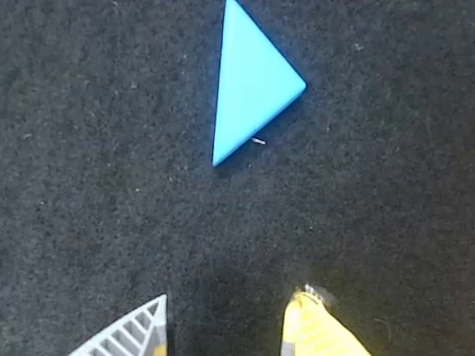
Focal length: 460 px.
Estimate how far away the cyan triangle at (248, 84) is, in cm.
13.4
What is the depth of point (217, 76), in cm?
14.3
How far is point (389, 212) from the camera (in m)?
0.141
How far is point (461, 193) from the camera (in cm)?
14.1
